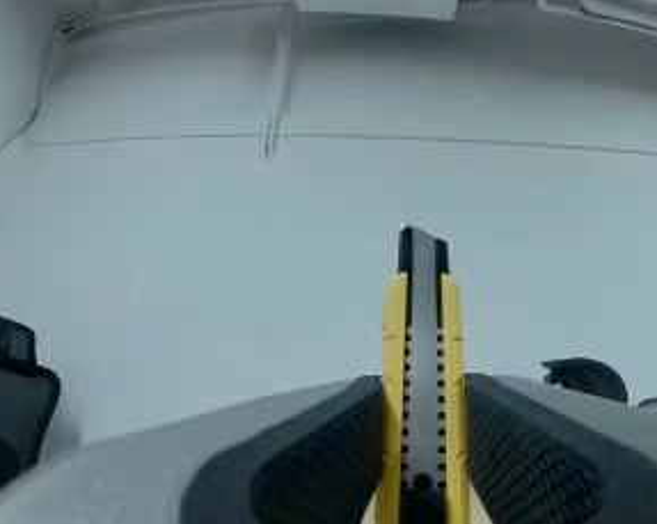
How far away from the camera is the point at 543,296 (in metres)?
1.152

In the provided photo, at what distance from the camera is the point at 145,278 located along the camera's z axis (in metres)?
1.447

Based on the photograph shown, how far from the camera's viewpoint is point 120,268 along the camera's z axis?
1.476 meters

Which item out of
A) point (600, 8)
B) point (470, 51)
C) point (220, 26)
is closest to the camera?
point (600, 8)

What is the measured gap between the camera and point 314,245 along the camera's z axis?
137.4 cm

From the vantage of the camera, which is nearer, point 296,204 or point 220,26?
point 296,204

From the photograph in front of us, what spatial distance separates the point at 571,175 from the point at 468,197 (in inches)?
20.92

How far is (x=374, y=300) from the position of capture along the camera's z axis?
50.01 inches

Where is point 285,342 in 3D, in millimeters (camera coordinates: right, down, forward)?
(-160, 289, 1283)

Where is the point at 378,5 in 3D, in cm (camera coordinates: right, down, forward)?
(19.9, -130.5, 146.7)

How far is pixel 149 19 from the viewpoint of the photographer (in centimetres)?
194.2

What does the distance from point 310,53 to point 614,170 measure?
1.727 metres

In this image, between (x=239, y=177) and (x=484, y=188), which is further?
(x=239, y=177)

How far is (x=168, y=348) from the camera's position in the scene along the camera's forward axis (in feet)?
4.400

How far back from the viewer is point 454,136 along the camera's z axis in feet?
4.675

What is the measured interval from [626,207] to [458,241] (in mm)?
845

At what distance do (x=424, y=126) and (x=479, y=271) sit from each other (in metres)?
0.725
